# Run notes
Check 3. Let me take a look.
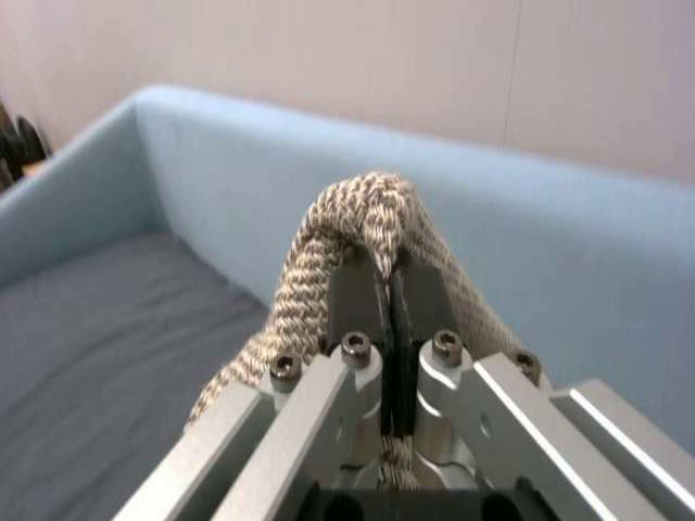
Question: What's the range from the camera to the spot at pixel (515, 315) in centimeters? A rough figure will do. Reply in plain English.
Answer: In this image, the depth of the spot at pixel (515, 315) is roughly 49 centimetres.

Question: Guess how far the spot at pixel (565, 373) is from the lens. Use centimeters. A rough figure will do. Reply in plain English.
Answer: The picture puts the spot at pixel (565, 373) at a depth of 46 centimetres.

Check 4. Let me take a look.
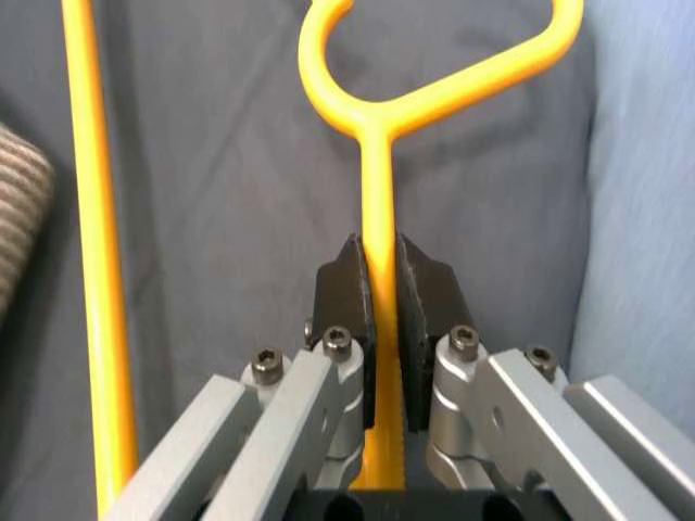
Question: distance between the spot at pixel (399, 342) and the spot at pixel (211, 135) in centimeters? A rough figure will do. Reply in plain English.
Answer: The 3D distance between the spot at pixel (399, 342) and the spot at pixel (211, 135) comes to 12 centimetres.

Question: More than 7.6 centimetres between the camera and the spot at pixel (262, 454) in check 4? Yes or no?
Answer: No.

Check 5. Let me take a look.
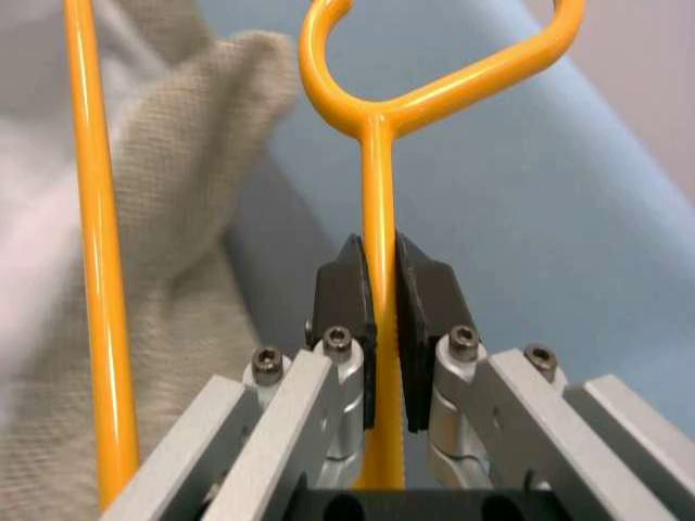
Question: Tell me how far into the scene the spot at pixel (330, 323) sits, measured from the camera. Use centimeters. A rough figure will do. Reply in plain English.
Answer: Along the camera's viewing axis, the spot at pixel (330, 323) is 9 centimetres out.

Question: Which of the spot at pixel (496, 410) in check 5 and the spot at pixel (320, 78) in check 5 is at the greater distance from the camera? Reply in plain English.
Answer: Of the spot at pixel (496, 410) in check 5 and the spot at pixel (320, 78) in check 5, the one sitting further away is the spot at pixel (320, 78) in check 5.

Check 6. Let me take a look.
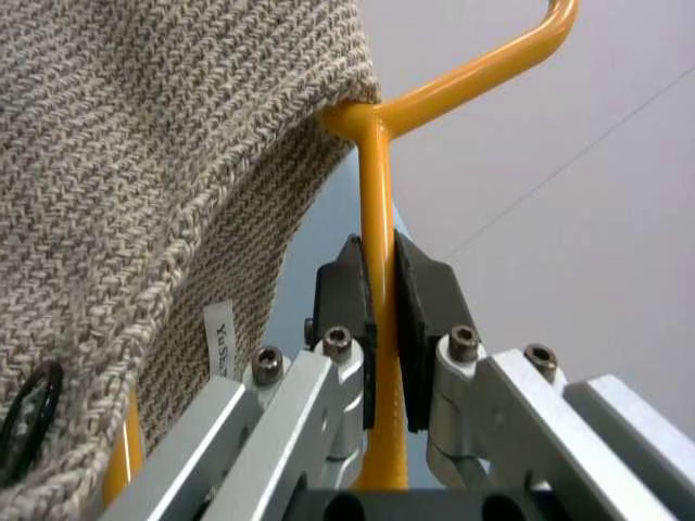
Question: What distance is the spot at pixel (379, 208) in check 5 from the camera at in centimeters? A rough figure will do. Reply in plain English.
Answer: Relative to the camera, the spot at pixel (379, 208) in check 5 sits at a depth of 12 centimetres.

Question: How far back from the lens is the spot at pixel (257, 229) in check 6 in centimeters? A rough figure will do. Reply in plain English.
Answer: The spot at pixel (257, 229) in check 6 has a depth from the camera of 15 centimetres.

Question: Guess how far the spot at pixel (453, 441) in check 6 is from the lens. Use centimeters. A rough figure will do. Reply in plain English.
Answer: The camera sees the spot at pixel (453, 441) in check 6 at a depth of 9 centimetres.

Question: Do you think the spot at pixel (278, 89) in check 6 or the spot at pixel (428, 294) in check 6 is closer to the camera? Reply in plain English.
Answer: Out of the spot at pixel (278, 89) in check 6 and the spot at pixel (428, 294) in check 6, closest to the camera is the spot at pixel (428, 294) in check 6.

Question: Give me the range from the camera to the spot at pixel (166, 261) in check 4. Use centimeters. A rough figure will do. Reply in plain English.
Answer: The camera is separated from the spot at pixel (166, 261) in check 4 by 16 centimetres.

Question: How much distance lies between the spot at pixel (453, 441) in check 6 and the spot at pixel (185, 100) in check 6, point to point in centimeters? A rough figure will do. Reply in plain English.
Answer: A string stretched from the spot at pixel (453, 441) in check 6 to the spot at pixel (185, 100) in check 6 would measure 13 centimetres.

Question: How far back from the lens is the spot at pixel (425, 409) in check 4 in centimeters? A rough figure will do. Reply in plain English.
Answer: The range from the camera to the spot at pixel (425, 409) in check 4 is 10 centimetres.

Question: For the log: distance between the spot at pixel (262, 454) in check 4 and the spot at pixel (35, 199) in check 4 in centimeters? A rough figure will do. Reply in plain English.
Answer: A straight line from the spot at pixel (262, 454) in check 4 to the spot at pixel (35, 199) in check 4 would be 15 centimetres long.

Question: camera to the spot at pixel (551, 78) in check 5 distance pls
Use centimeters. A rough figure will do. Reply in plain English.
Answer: Relative to the camera, the spot at pixel (551, 78) in check 5 sits at a depth of 43 centimetres.

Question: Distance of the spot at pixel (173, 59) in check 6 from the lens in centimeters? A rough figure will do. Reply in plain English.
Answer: The picture puts the spot at pixel (173, 59) in check 6 at a depth of 14 centimetres.

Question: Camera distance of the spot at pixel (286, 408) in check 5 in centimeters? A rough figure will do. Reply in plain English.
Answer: The camera sees the spot at pixel (286, 408) in check 5 at a depth of 7 centimetres.

